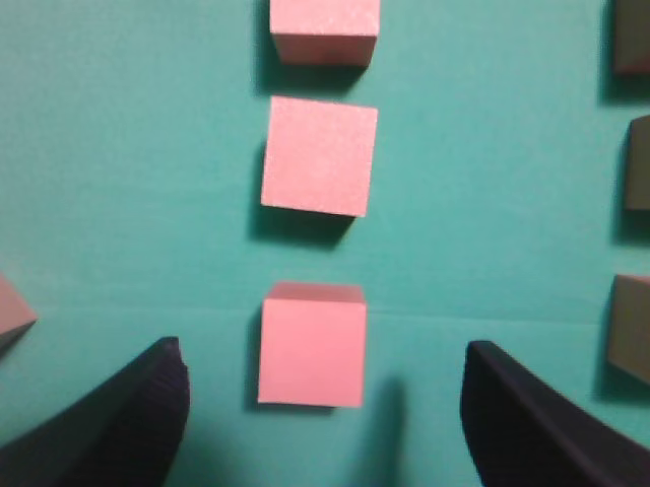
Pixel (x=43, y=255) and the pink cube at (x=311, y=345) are 10.0 cm apart.
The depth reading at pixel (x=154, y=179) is 17.1 cm.
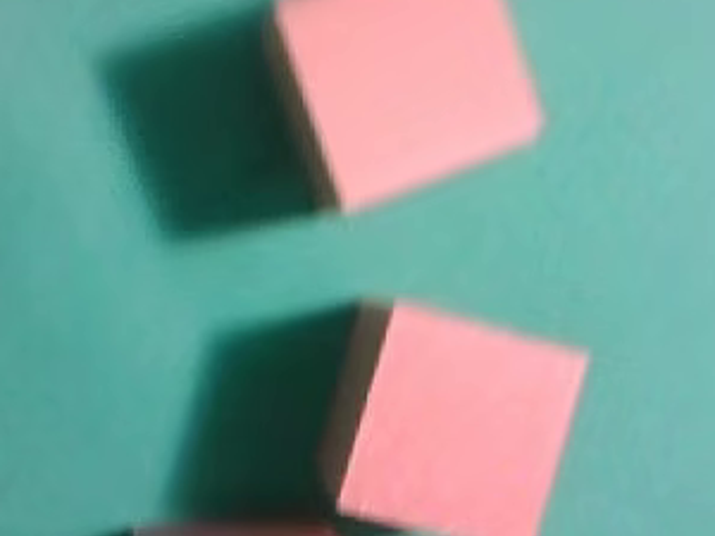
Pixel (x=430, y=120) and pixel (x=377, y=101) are 0.8 cm apart.
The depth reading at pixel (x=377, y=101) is 16.9 cm.
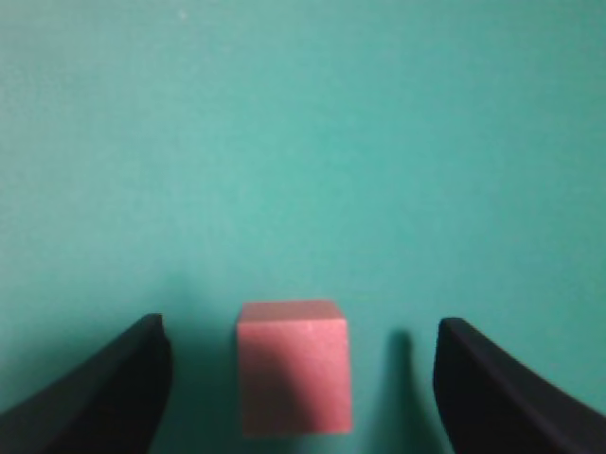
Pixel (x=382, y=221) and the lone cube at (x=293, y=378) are 5.8 cm apart.
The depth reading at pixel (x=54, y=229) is 14.7 cm.
